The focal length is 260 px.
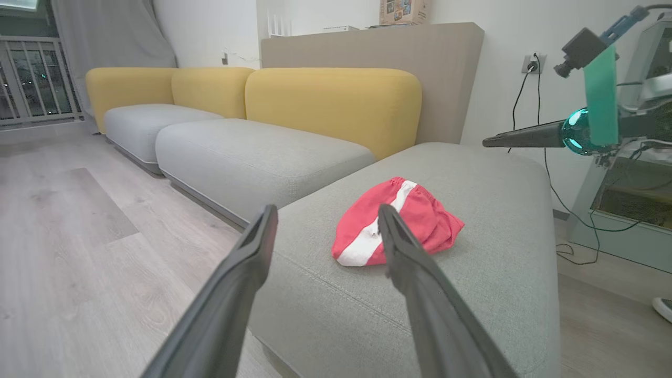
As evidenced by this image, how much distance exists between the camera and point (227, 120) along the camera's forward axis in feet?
5.02

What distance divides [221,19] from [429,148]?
2.18m

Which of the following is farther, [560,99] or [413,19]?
[413,19]

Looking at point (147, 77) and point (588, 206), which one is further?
point (147, 77)

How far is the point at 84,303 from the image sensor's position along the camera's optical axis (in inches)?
28.36

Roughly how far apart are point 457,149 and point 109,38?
344.5cm

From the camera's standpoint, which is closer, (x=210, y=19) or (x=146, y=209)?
(x=146, y=209)

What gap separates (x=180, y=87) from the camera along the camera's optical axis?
2308 mm

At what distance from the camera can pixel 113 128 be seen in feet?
6.29

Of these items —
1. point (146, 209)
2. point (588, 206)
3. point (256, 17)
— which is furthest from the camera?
point (256, 17)

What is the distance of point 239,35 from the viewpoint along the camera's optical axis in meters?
2.12

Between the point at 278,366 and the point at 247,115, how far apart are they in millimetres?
1600

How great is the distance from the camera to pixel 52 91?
2492 mm

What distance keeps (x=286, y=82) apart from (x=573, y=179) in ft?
5.12

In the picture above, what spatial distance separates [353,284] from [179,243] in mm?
892

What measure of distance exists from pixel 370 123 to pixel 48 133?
3.26 meters

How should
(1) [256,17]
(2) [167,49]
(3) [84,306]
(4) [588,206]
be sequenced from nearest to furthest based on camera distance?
(3) [84,306] → (4) [588,206] → (1) [256,17] → (2) [167,49]

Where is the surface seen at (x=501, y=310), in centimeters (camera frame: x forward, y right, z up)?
(34.5, 23.1, -18.0)

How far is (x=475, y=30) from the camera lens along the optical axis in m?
1.16

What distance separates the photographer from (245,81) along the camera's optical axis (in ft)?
5.86

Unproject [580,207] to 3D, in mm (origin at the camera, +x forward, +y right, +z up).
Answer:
(1110, 1112, -126)

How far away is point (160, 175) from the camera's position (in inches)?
64.98

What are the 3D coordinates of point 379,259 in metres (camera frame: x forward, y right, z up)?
(0.396, 0.070, -0.123)
